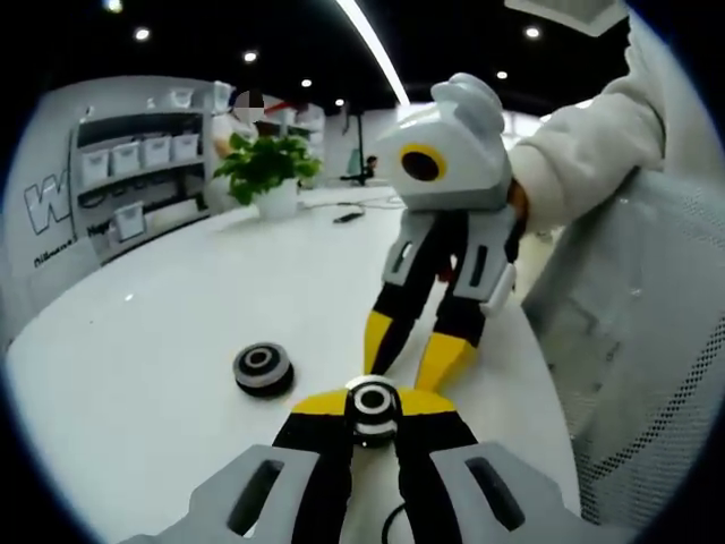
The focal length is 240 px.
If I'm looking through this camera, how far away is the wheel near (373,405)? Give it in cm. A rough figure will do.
It's about 12 centimetres away.
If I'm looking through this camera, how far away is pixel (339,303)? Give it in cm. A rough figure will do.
It's about 25 centimetres away.
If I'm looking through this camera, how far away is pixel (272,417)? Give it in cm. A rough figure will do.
It's about 12 centimetres away.
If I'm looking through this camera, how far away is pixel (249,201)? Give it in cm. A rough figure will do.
It's about 67 centimetres away.
